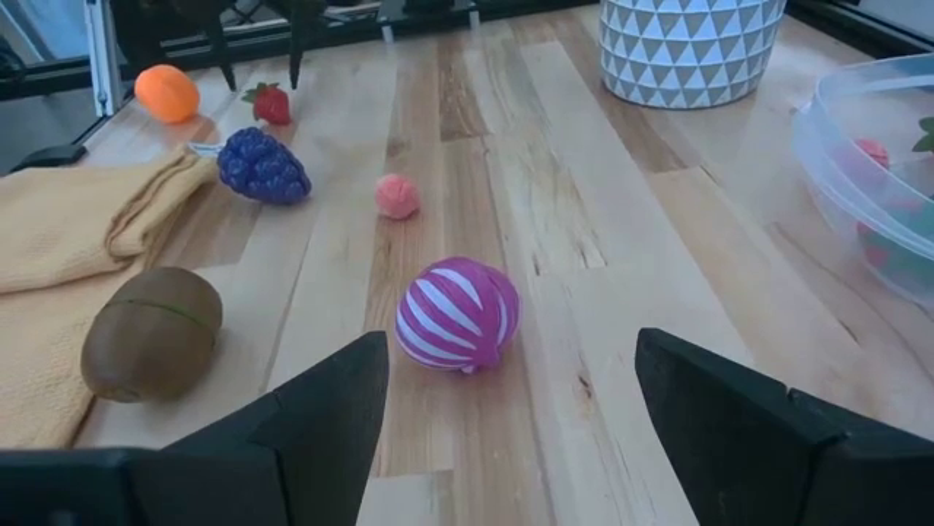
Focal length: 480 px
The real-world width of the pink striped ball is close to 4.6 cm.
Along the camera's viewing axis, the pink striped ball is 18.7 cm out.
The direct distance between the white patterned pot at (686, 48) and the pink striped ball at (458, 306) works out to 26.9 cm.
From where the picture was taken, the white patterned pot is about 32.9 cm away.
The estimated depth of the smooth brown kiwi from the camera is 20.4 cm.
